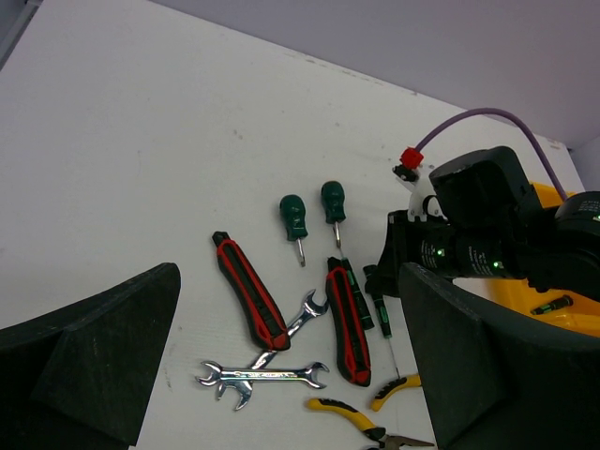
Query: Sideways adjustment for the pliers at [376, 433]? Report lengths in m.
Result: From here, 0.087 m to the right.
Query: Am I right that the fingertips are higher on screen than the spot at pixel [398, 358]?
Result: Yes.
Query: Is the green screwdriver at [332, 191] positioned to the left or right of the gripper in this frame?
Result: For the green screwdriver at [332, 191], it's right.
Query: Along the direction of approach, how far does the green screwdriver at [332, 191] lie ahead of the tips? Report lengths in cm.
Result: 28.3 cm along the approach axis.
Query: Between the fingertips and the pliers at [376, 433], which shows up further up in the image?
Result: The fingertips are further up in the image.
